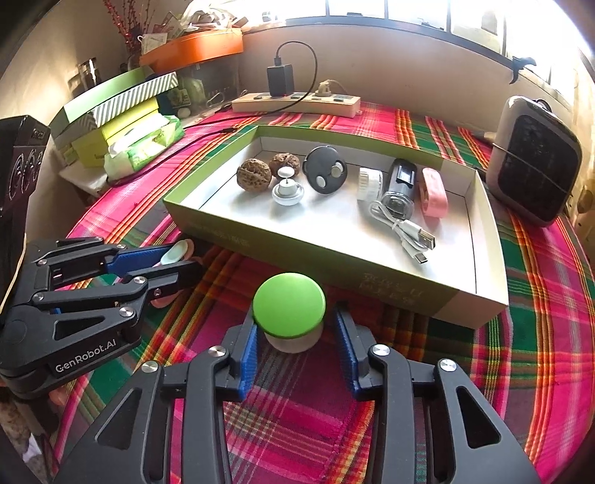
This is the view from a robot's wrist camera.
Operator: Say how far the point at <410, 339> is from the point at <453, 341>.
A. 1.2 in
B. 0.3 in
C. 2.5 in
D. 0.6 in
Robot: A
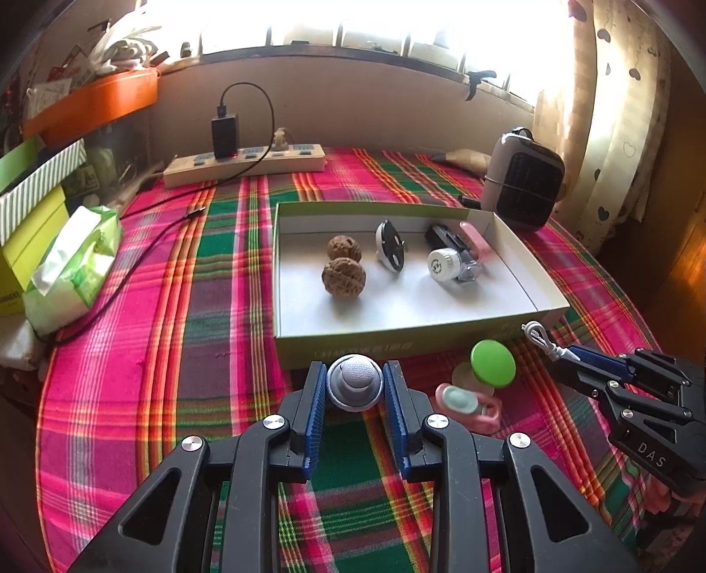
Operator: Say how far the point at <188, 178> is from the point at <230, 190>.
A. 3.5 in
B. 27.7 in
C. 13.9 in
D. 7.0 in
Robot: A
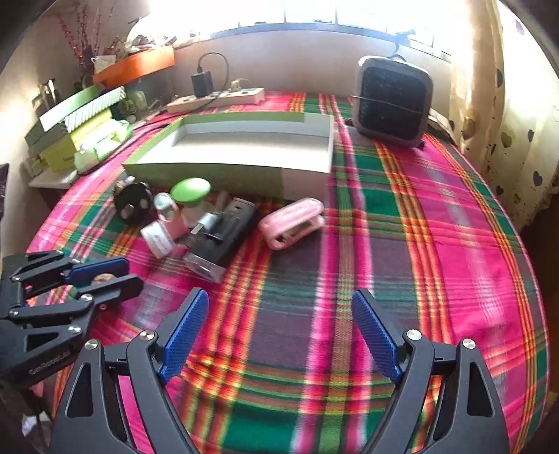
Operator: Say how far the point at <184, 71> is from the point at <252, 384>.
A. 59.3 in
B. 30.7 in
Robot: B
